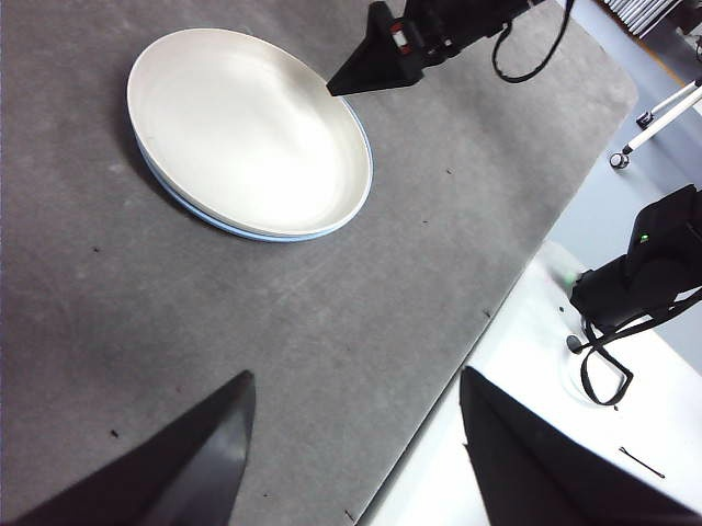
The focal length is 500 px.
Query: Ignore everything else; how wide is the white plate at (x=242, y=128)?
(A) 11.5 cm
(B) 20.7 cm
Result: (B) 20.7 cm
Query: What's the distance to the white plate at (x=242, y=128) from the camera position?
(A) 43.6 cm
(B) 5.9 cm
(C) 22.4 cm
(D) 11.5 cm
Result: (A) 43.6 cm
